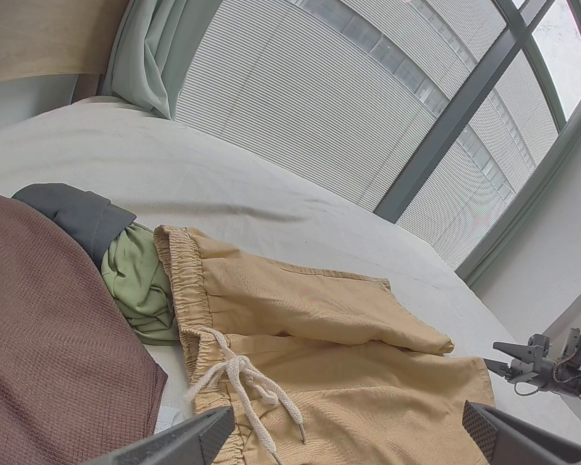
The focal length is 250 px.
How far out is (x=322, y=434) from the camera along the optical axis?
0.565 ft

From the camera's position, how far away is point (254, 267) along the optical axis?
0.252 meters

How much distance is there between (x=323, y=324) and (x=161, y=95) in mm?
1041

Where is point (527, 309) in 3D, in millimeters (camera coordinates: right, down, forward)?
(1789, 508, 1262)

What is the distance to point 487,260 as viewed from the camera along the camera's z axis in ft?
5.280

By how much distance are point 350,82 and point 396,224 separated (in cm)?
86.6

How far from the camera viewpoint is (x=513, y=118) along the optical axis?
1.248 metres

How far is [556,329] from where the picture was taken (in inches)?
44.59

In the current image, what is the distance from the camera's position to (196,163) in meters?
0.640

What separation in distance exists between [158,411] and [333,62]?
4.362ft

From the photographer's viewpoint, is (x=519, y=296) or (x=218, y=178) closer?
(x=218, y=178)

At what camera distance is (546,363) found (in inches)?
9.38

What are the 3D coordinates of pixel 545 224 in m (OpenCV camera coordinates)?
(1.958, -0.186, 1.318)

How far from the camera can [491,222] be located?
1669mm

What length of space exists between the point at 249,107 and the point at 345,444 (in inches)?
47.57

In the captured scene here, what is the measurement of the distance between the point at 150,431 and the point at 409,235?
1.527 m

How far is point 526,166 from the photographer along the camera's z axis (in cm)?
145.2

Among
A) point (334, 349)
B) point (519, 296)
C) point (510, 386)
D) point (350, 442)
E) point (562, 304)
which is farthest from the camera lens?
point (519, 296)

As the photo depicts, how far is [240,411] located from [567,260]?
225.5 cm

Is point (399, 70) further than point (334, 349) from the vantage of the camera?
Yes

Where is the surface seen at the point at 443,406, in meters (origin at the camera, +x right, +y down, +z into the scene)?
(0.219, 0.251, 0.255)

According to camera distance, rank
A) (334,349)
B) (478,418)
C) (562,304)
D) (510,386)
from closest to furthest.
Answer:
(478,418), (334,349), (510,386), (562,304)
